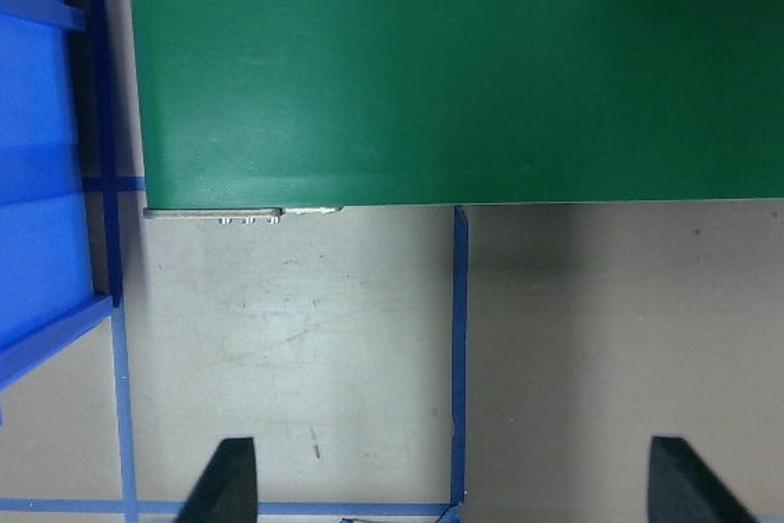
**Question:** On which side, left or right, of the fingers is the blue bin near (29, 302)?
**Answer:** left

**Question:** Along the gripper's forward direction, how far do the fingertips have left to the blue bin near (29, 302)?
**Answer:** 205 millimetres

